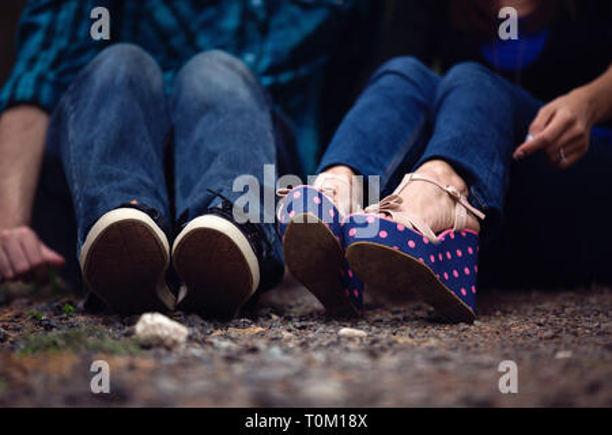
Before I do anything, I need to know how wide the black sneaker located at (221, 261) is. [meters] Return JSON.
Answer:
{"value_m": 0.112}
Determine the length of the small white stone located at (159, 331). [meters] Return JSON.
Answer:
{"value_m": 0.055}
I want to know how far the small white stone located at (159, 331) is from the camera. [meters] Return JSON.
Answer:
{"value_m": 0.761}
